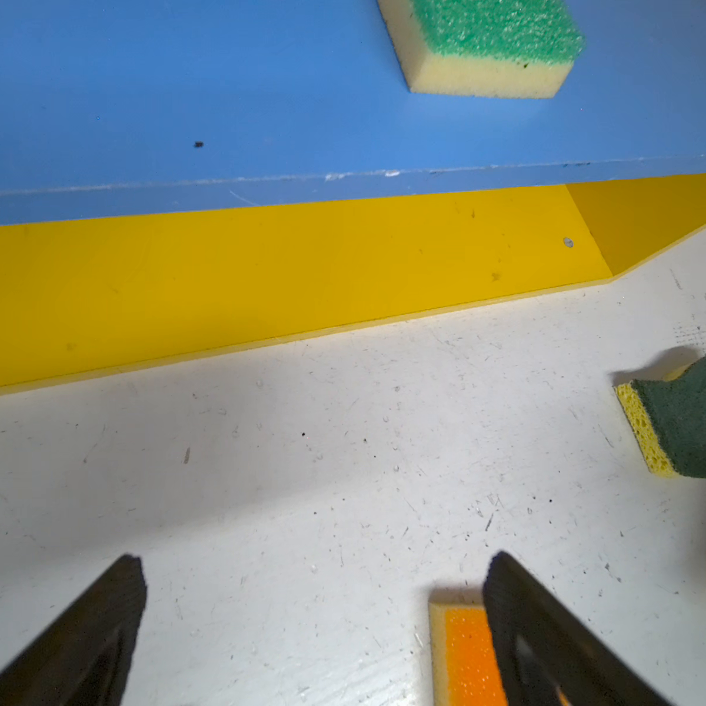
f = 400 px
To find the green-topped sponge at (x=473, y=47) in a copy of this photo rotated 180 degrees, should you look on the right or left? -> Left
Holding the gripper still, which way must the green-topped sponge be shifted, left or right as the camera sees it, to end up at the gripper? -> Left
